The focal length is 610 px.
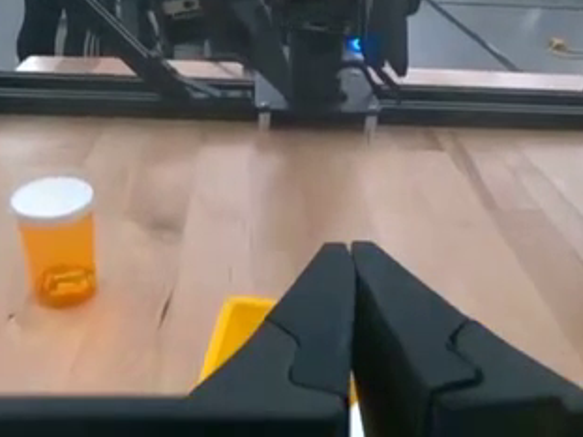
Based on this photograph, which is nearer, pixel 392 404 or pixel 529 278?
pixel 392 404

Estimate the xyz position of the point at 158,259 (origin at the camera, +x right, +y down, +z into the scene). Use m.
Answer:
(-0.088, 0.027, 0.408)

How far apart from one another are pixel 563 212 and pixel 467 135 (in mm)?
155

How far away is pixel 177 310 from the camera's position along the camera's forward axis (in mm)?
367

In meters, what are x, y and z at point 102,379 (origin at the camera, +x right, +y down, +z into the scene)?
(-0.096, 0.082, 0.316)

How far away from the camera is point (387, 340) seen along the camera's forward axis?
0.252 feet

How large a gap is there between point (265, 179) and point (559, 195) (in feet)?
0.827

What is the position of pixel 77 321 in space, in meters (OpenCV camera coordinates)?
(-0.122, 0.058, 0.352)

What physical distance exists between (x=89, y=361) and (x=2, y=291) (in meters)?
0.085

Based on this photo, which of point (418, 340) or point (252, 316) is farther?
point (252, 316)

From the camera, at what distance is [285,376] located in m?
0.063

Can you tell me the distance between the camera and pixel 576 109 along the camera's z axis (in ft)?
2.151

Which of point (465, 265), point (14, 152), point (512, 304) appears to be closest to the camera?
point (512, 304)

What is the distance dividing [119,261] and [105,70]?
36.1 cm

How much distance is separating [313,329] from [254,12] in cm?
27.5

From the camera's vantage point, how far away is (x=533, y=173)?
0.555m

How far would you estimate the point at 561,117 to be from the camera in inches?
25.33

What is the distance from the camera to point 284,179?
516 mm

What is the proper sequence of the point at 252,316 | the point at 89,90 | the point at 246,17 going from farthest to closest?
1. the point at 89,90
2. the point at 246,17
3. the point at 252,316

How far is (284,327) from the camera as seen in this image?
0.074 metres

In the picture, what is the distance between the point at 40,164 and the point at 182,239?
0.170m

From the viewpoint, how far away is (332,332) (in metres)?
0.073

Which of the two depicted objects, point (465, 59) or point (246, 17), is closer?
point (246, 17)
